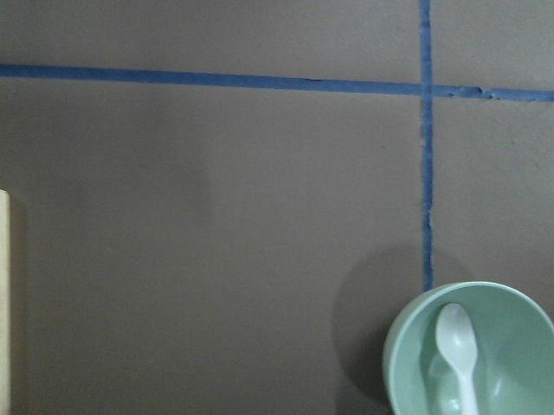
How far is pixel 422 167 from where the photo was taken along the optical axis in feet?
1.131

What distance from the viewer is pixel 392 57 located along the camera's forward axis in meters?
0.343

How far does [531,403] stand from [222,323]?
0.247 meters

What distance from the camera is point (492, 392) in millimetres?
329

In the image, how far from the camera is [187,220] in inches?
12.79

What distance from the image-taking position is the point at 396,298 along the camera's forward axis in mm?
341

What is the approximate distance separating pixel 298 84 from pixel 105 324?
0.249 meters

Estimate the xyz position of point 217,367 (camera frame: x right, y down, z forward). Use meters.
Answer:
(-0.048, 0.128, 0.326)

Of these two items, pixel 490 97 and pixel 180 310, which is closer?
pixel 180 310

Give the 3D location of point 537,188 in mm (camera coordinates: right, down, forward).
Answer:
(231, -19, 355)

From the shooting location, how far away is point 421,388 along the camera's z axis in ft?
1.091

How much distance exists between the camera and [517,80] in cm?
35.4

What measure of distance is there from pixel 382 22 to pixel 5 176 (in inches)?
13.00

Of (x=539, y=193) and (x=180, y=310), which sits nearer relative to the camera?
(x=180, y=310)

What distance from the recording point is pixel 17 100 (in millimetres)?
313

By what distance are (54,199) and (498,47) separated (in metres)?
0.394

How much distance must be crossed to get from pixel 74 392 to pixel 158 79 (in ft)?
0.840

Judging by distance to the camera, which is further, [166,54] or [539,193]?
[539,193]

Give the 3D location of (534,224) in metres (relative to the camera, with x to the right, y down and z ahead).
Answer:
(0.227, 0.013, 0.354)

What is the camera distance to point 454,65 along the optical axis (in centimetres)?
34.8

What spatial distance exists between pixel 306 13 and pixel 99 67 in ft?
0.572
